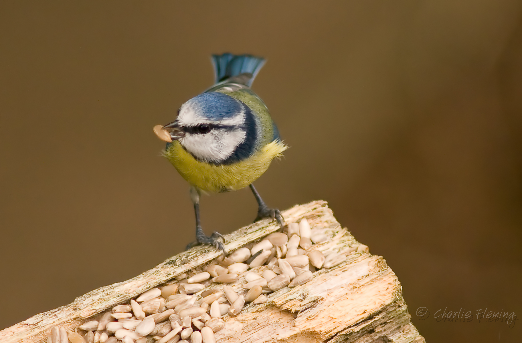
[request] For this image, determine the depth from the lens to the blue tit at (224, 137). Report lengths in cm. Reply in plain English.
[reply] About 22.3 cm.
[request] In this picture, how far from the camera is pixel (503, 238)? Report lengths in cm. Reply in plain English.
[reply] It's 29.7 cm away.
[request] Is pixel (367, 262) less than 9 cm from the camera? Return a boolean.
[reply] false
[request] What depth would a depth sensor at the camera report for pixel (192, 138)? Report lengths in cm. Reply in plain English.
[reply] Somewhere near 21.8 cm.
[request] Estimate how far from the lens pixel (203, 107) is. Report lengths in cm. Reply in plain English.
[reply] The depth is 21.3 cm.
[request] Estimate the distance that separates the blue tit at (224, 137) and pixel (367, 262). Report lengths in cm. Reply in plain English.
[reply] Close to 7.5 cm.
